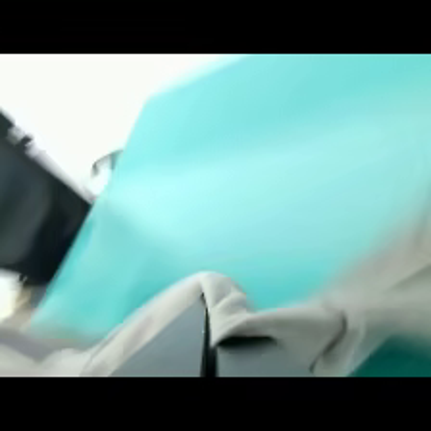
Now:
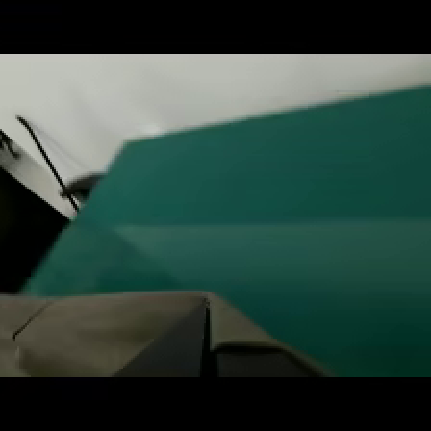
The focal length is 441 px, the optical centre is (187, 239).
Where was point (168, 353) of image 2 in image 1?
on the gripper
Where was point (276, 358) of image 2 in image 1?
on the gripper
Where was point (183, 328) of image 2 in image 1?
on the gripper
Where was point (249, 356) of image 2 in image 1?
on the gripper
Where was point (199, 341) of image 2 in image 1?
on the gripper
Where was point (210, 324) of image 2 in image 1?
on the gripper
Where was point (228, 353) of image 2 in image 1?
on the gripper
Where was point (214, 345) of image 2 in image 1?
on the gripper
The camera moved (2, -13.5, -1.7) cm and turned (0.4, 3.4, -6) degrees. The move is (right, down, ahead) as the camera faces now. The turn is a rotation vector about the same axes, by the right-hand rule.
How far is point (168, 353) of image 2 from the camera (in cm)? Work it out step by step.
Match in image 1: it moves with the camera, so can't triangulate
Estimated depth ~ 11.5 cm
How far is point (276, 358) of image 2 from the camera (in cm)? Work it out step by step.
Match in image 1: it moves with the camera, so can't triangulate
Estimated depth ~ 11.0 cm
